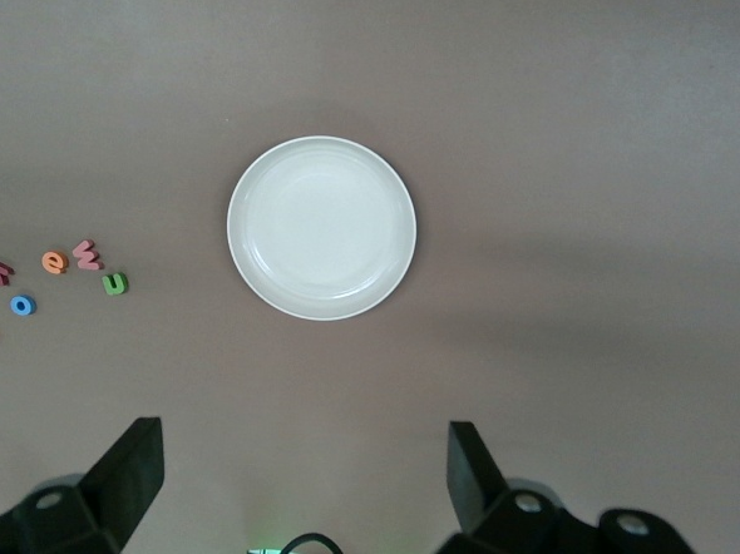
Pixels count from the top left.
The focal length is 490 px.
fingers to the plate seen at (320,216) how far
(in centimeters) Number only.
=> 37.6
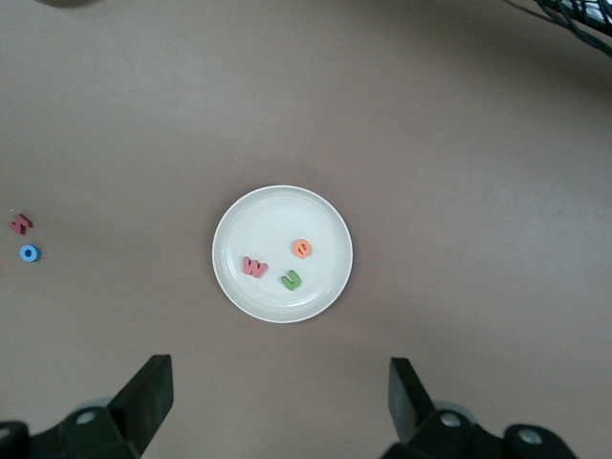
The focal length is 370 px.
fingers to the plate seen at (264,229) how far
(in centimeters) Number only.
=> 38.4
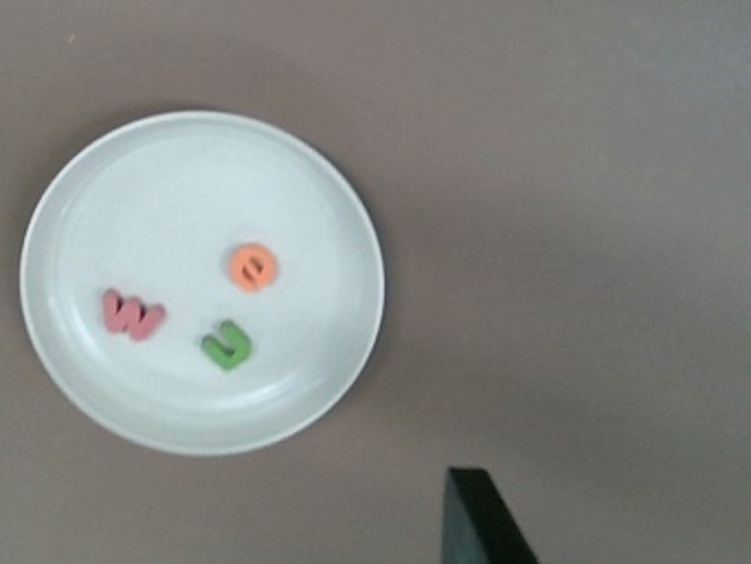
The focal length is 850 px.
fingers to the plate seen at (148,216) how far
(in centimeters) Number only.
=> 31.9
